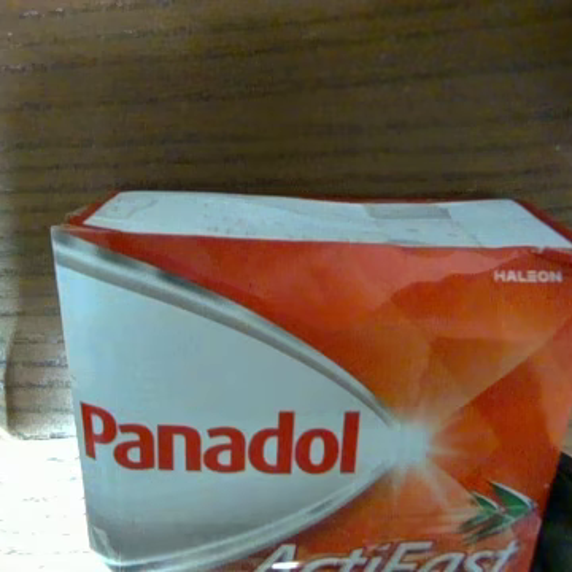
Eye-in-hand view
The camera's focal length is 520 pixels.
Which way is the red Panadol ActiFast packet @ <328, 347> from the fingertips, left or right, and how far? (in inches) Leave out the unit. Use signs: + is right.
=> 0.4
